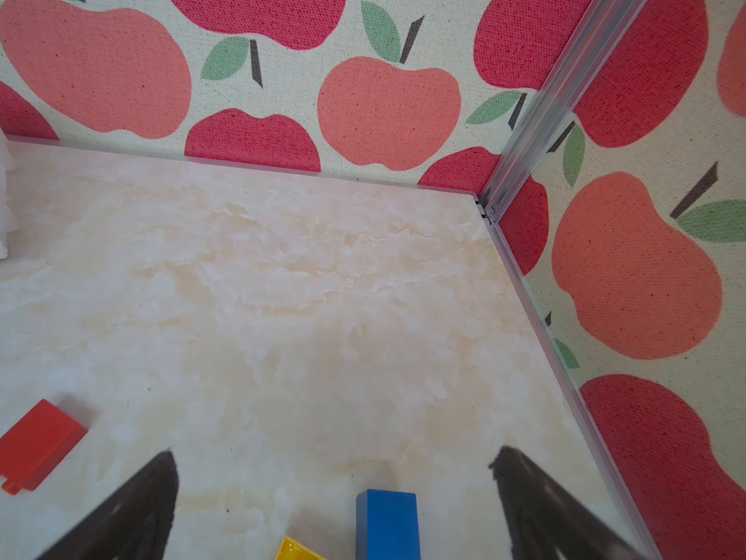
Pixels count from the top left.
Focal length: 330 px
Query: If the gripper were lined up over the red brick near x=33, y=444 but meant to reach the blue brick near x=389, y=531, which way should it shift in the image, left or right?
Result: right
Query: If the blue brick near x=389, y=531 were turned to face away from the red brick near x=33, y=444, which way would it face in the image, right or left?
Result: right
